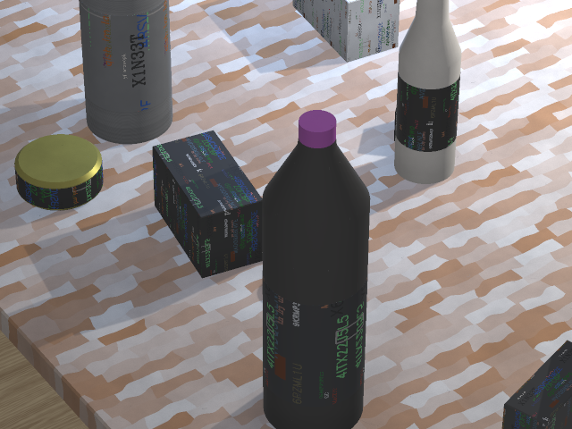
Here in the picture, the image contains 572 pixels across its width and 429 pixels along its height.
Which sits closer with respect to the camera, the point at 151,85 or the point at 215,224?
the point at 215,224

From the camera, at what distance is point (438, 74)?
7.171ft

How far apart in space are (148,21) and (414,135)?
0.919ft

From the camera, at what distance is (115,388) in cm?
203.9

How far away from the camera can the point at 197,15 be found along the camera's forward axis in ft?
8.189

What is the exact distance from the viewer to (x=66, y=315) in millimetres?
2115

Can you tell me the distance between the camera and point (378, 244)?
219.5 centimetres

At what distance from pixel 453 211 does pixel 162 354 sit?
343 millimetres

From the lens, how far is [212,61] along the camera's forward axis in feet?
7.971

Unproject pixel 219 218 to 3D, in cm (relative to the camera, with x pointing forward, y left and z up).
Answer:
(211.9, 6.1, -0.4)

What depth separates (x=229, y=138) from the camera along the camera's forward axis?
2324 mm

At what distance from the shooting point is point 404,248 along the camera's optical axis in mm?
2190

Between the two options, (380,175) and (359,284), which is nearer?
(359,284)

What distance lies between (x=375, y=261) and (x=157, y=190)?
0.729 ft

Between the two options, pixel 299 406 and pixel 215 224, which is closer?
pixel 299 406

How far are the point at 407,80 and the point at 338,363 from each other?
0.372m

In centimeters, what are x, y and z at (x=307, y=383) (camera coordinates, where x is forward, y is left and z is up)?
(194.7, -1.9, -14.3)
